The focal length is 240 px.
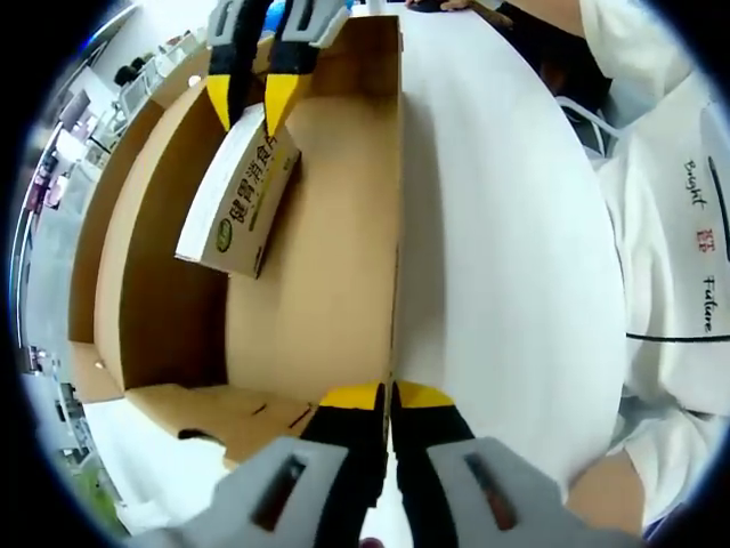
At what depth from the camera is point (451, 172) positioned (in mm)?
171

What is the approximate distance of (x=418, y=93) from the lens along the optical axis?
0.629 ft

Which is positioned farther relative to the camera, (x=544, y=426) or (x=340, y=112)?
(x=340, y=112)

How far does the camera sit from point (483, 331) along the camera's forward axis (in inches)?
5.81

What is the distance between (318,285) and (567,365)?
0.197m

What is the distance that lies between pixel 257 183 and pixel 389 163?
0.099m

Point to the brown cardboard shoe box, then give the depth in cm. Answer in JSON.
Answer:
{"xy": [319, 285], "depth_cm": 15.7}

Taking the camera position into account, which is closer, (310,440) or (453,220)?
(310,440)

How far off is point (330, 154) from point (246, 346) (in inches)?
6.46

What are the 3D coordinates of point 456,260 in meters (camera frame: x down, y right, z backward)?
(-0.011, 0.051, -0.158)

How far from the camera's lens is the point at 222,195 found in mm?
104

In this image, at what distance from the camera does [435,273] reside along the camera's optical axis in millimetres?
157

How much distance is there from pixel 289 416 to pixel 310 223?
0.425 feet

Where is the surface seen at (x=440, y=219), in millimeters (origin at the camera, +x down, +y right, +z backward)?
(-41, 42, -164)

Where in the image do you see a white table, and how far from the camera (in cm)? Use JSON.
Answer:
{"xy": [502, 228], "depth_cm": 15.9}

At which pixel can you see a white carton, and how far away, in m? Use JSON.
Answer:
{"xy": [240, 196], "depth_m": 0.119}

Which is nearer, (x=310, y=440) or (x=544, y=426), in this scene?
(x=310, y=440)

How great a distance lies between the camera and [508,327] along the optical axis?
0.481 feet

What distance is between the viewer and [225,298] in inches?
6.33

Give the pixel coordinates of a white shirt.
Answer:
(686,263)

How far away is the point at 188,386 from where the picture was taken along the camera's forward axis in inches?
4.43
